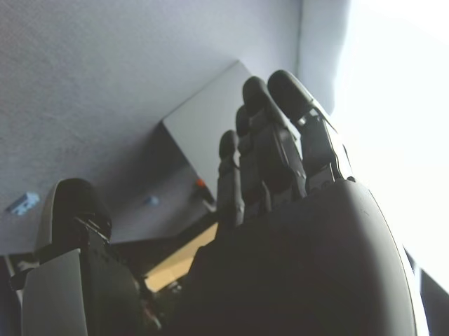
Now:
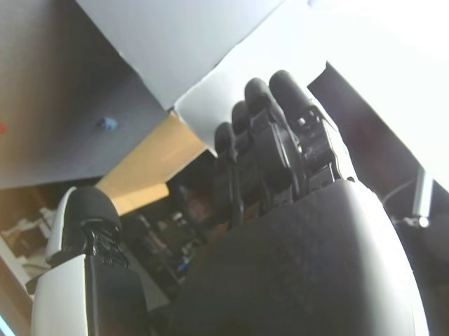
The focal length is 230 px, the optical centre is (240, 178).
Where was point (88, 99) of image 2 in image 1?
[146, 185]
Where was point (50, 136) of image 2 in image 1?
[109, 210]
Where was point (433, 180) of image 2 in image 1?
[423, 269]
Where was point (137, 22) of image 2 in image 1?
[211, 157]
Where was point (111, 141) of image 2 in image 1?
[148, 214]
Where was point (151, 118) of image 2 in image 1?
[183, 196]
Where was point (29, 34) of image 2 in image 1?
[131, 149]
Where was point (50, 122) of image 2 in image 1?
[114, 200]
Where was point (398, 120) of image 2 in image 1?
[387, 214]
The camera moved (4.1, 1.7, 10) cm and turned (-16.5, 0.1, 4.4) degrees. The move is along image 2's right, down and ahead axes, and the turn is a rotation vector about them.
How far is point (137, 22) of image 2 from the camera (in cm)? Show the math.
Match in image 1: (211, 157)
Lens distortion: small
Without the rotation = (211, 157) rotated by (16.5, -0.1, -4.4) degrees = (204, 89)
Shift in x = 204 - 137 = 67 px
Pixels from centre = 204 - 240 = -36 px
Depth = (focal length * move right - pixels from centre * move ahead) / shift = (230 * 4.1 - (-36) * 10) / 67 = (943 - (-360)) / 67 = 1303 / 67 = 19.4 cm
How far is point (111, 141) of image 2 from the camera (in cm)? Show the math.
Match in image 1: (148, 214)
Lens distortion: small
Without the rotation = (148, 214) rotated by (16.5, -0.1, -4.4) degrees = (149, 154)
Shift in x = 149 - 111 = 38 px
Pixels from centre = 149 - 240 = -91 px
Depth = (focal length * move right - pixels from centre * move ahead) / shift = (230 * 4.1 - (-91) * 10) / 38 = (943 - (-910)) / 38 = 1853 / 38 = 48.8 cm
